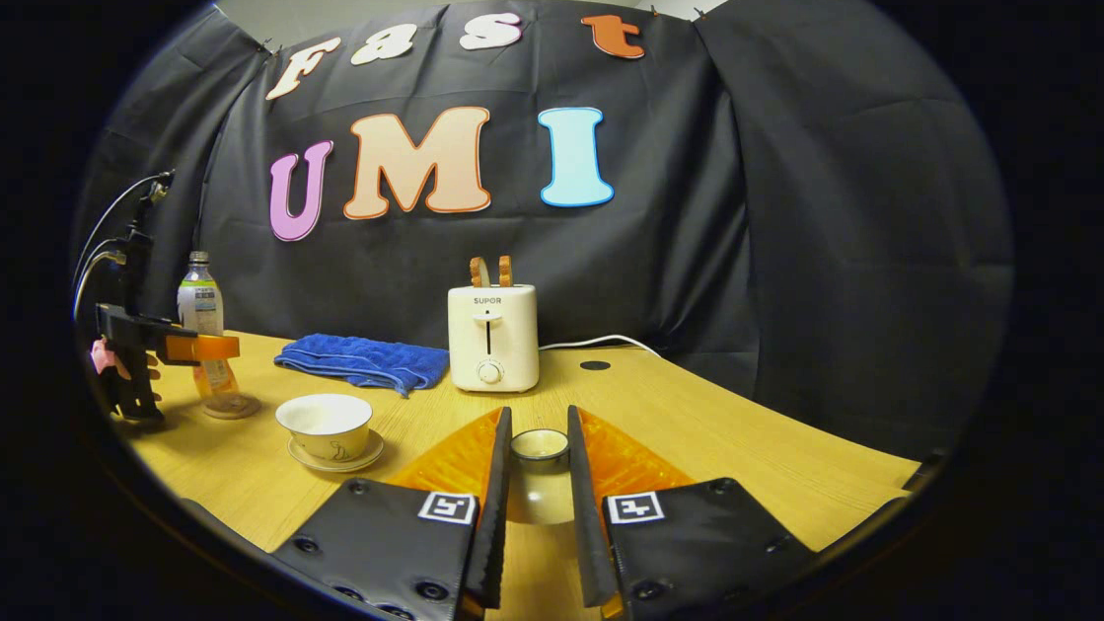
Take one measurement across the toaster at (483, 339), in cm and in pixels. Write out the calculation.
Actual size ≈ 12.9 cm
Edge pixels: (449, 341), (537, 337)
Apparent size = sqrt((537 - 449)^2 + (341 - 337)^2) = 88 px
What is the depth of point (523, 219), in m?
0.740
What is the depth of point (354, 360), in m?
0.456
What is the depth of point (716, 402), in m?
0.340
